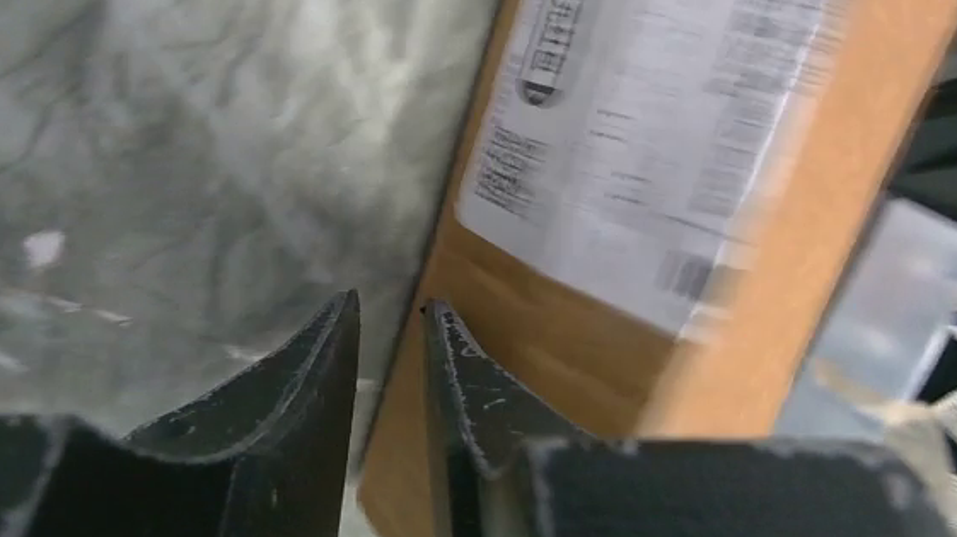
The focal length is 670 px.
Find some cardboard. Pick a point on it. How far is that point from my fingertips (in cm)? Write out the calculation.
Where the fingertips would meet: pixel (390, 312), depth ≈ 14.9 cm
Cardboard: pixel (618, 377), depth ≈ 12.2 cm
Forward = object depth - fingertip depth = 12.2 - 14.9 = -2.7 cm
Right of the fingertips ≈ 4.3 cm
Down from the fingertips ≈ 0.9 cm
Straight-line distance = √(forward² + right² + down²) = √((-2.7)² + 4.3² + 0.9²) = 5.2 cm
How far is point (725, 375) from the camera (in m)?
0.130
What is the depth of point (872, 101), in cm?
12.5
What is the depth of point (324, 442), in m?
0.094
